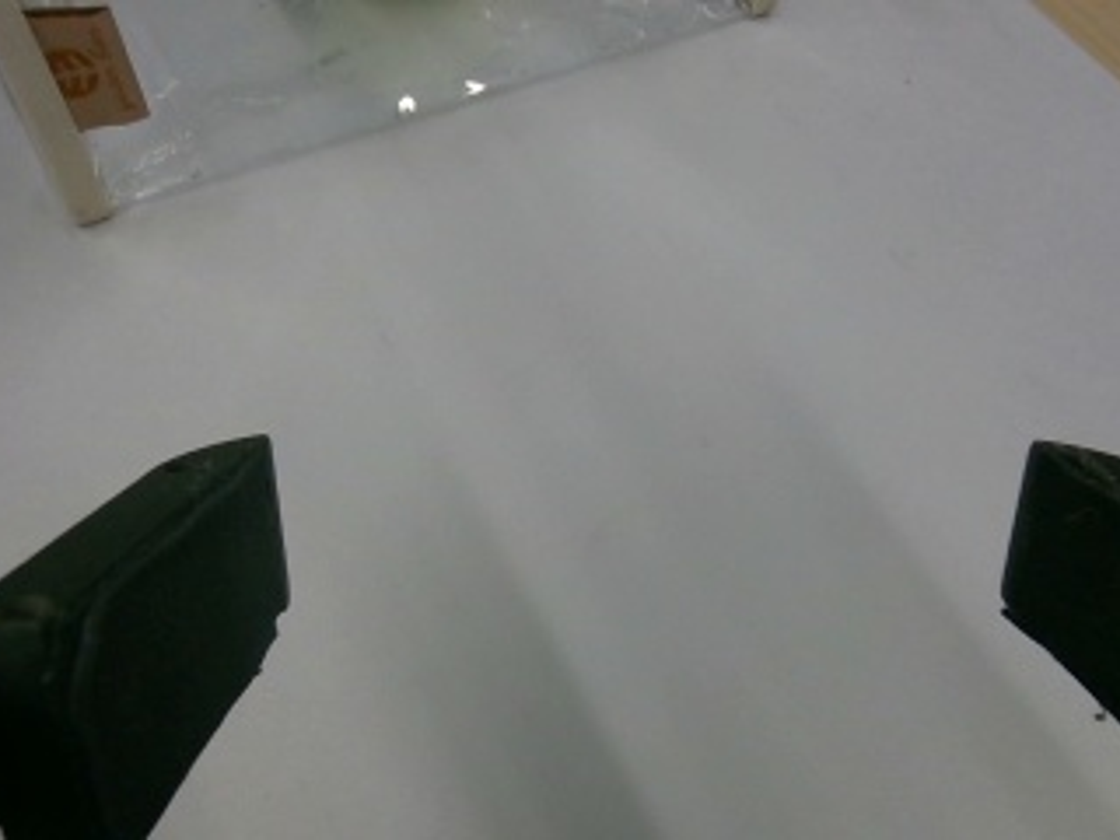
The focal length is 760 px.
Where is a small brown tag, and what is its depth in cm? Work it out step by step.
Position in the image: (78, 36)
Edge pixels: (58, 76), (123, 50)
Span in pixels = sqrt((123 - 58)^2 + (76 - 50)^2) = 70 px
Actual span ≈ 1.6 cm
Distance = focal length * actual span / span in pixels = 760 * 1.6 / 70 = 17.4 cm
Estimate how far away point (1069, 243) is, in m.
0.25
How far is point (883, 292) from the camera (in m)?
0.23
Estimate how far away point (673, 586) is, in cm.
18.5
